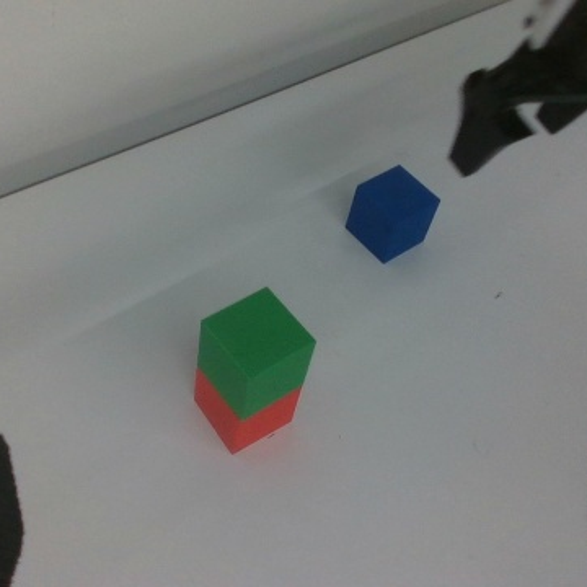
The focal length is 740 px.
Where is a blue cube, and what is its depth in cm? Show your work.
Position in the image: (393, 203)
Endpoints: (358, 185), (423, 240)
Size in pixels = √((423 - 358)² + (240 - 185)²) = 85 px
Real size ≈ 7.1 cm
Distance = focal length × real size / size in pixels = 740 × 7.1 / 85 = 61.8 cm
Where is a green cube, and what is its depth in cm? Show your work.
Position in the image: (256, 341)
Endpoints: (223, 310), (288, 394)
Size in pixels = √((288 - 223)² + (394 - 310)²) = 106 px
Real size ≈ 6.7 cm
Distance = focal length × real size / size in pixels = 740 × 6.7 / 106 = 46.8 cm
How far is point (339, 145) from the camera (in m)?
0.694
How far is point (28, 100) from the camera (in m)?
0.625
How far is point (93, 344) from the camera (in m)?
0.523
